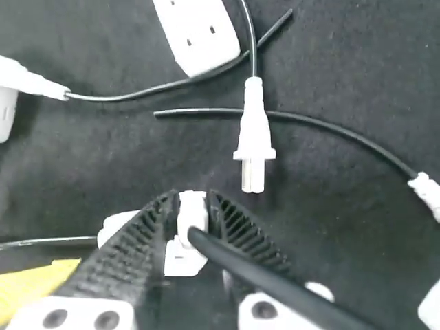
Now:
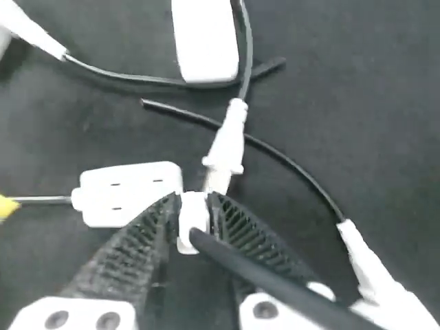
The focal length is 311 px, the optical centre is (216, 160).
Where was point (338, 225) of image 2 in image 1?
[410, 183]
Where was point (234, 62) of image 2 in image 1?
[233, 39]
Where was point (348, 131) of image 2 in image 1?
[390, 69]
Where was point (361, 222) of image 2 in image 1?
[437, 169]
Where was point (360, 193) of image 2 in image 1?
[426, 136]
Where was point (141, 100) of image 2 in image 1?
[153, 112]
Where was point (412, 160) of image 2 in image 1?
out of view
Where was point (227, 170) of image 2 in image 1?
[261, 158]
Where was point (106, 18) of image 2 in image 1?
[95, 42]
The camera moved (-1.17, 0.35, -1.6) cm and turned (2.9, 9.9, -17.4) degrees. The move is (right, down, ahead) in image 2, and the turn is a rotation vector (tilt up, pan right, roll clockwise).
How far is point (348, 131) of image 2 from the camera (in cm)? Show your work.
In image 1: (390, 69)
Lens distortion: small
Without the rotation = (390, 69) rotated by (-2.9, -9.9, 17.4) degrees = (339, 135)
Parallax in x = 339 - 348 = -9 px, too small to triangulate
Depth by eye ≈ 17.4 cm
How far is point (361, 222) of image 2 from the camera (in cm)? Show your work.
In image 1: (437, 169)
Lens distortion: small
Without the rotation = (437, 169) rotated by (-2.9, -9.9, 17.4) degrees = (353, 235)
Parallax in y = 235 - 222 = 13 px
Pixels from centre = 235 - 160 = 75 px
Depth = (focal length · move down - pixels from centre · move ahead) / parallax = (311 · 0.35 - 75 · (-1.6)) / 13 = (108.85 - (-120)) / 13 = 228.85 / 13 = 17.6 cm
